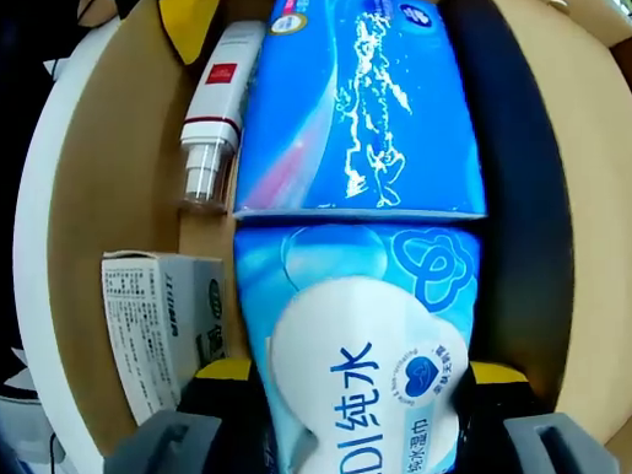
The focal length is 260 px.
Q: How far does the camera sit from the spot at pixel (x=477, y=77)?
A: 3.4 inches.
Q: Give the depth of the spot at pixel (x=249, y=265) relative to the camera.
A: 3.2 inches.
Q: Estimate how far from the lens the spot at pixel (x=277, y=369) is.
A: 2.8 inches.
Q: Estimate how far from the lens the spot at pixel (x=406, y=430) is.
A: 2.7 inches.
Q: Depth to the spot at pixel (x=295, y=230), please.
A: 3.3 inches.
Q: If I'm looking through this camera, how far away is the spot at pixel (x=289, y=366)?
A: 2.8 inches.
